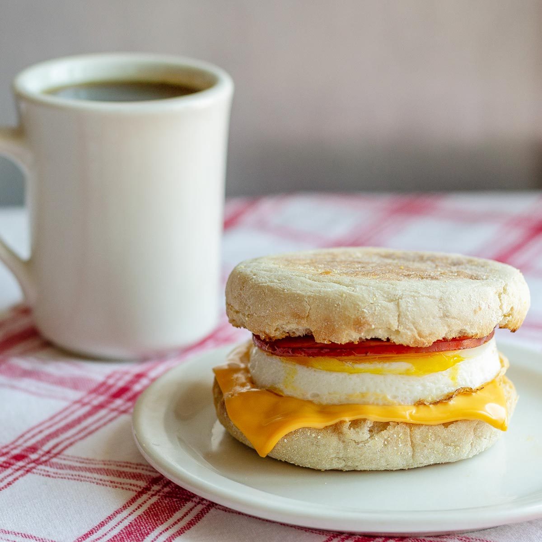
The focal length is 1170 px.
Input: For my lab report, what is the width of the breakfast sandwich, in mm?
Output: 96 mm.
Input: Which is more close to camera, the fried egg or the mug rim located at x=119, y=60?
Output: The fried egg.
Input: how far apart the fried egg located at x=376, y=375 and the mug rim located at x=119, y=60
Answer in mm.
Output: 204 mm.
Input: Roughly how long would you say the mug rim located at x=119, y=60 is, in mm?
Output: 88 mm.
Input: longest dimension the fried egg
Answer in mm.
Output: 77 mm.
